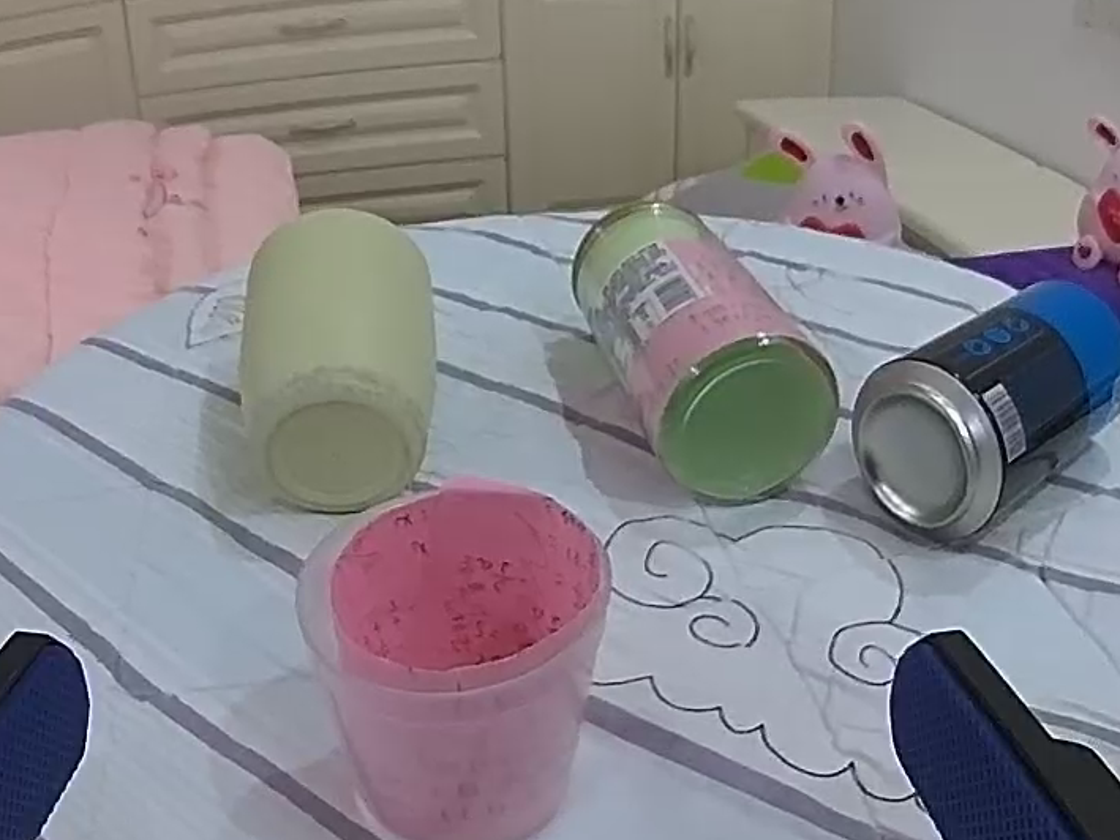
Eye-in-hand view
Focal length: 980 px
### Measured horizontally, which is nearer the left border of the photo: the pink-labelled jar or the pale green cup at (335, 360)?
the pale green cup

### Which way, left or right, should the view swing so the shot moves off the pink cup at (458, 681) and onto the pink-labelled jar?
right

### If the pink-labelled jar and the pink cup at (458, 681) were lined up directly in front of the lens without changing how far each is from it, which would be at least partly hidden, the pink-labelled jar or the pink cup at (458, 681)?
the pink-labelled jar

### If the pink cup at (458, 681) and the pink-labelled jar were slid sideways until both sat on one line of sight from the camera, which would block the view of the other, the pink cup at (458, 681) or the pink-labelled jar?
the pink cup

